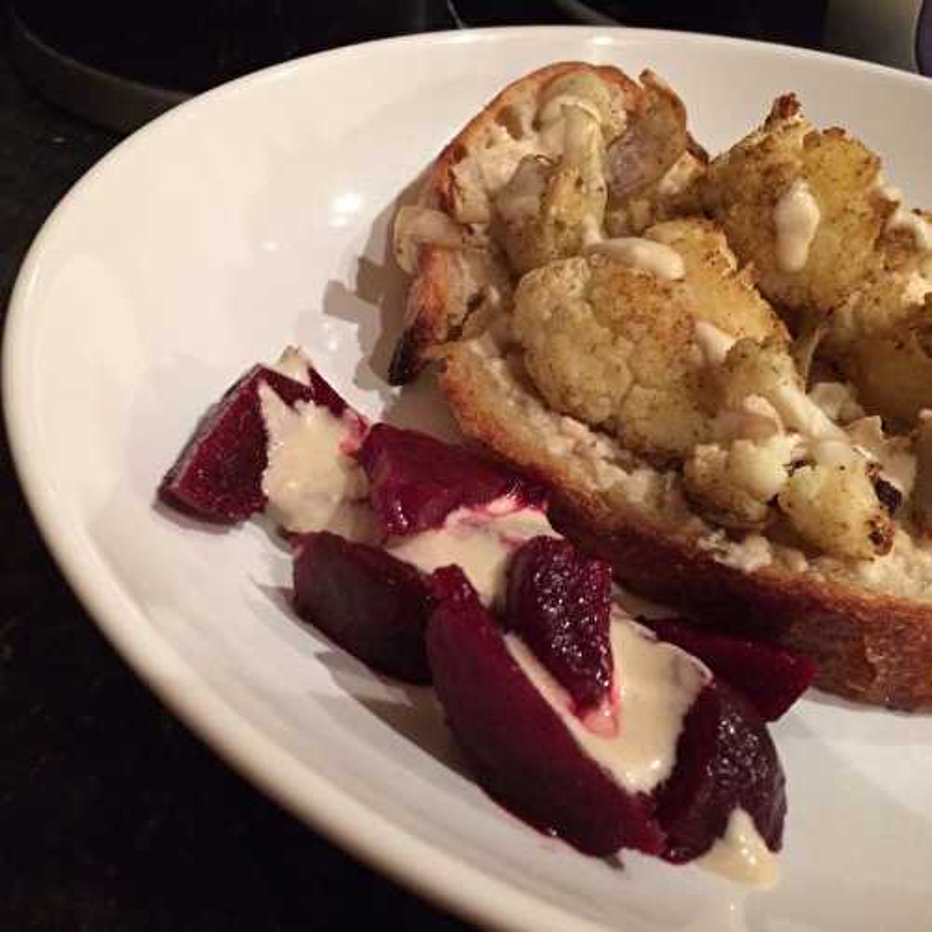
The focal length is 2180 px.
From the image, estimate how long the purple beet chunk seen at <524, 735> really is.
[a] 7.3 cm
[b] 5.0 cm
[b]
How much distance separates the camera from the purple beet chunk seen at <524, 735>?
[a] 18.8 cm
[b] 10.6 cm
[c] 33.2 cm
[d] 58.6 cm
[c]
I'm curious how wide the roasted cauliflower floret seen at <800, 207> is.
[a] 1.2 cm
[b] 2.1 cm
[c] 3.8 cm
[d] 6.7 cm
[c]
